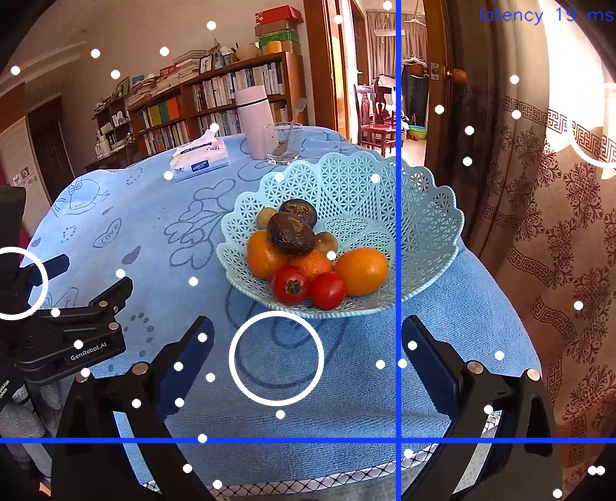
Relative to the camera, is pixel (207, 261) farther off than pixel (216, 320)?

Yes

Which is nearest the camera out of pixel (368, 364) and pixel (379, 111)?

Pixel (368, 364)

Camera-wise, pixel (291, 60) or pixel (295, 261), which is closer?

Pixel (295, 261)

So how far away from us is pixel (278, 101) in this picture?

115.2 centimetres

